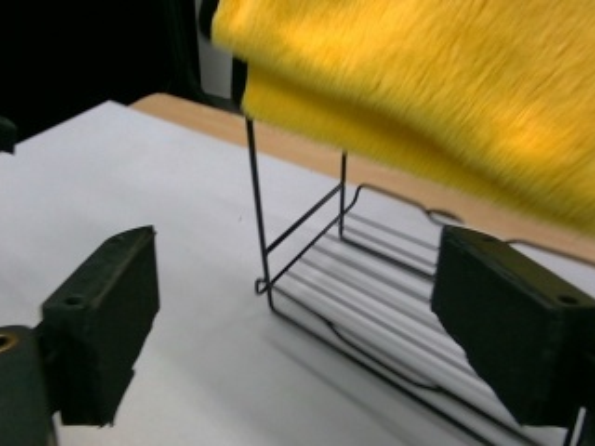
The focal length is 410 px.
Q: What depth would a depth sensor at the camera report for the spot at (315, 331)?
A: 31.3 centimeters
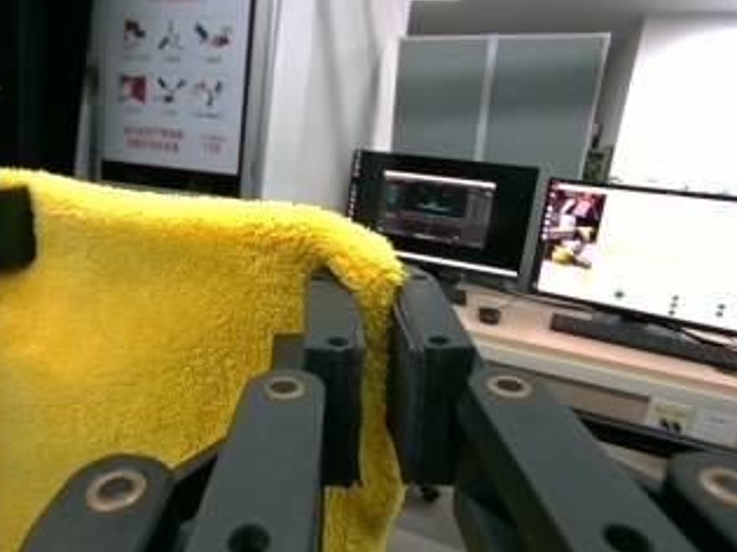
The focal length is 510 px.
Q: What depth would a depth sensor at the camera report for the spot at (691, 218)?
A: 143.8 centimeters
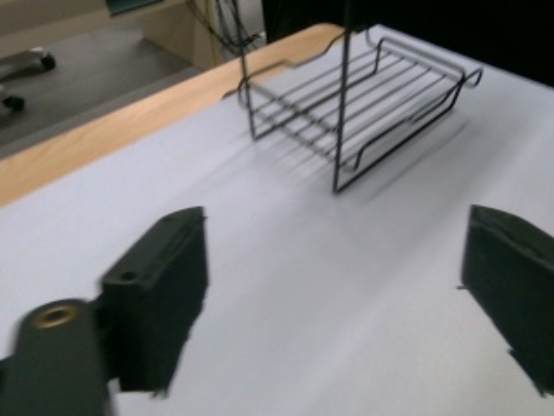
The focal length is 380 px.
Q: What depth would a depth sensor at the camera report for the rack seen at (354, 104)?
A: 41.2 centimeters
